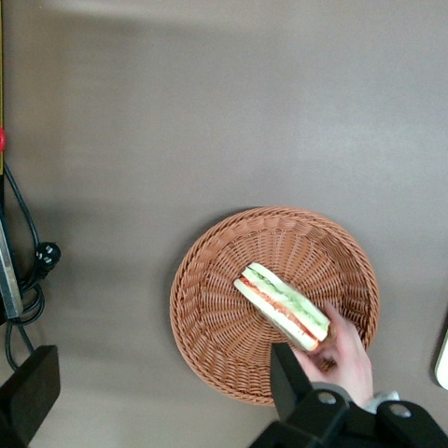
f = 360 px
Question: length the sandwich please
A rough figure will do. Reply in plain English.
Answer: About 142 mm.

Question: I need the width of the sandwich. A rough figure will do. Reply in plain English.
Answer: Approximately 56 mm.

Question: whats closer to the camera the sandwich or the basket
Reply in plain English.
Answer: That's the sandwich.

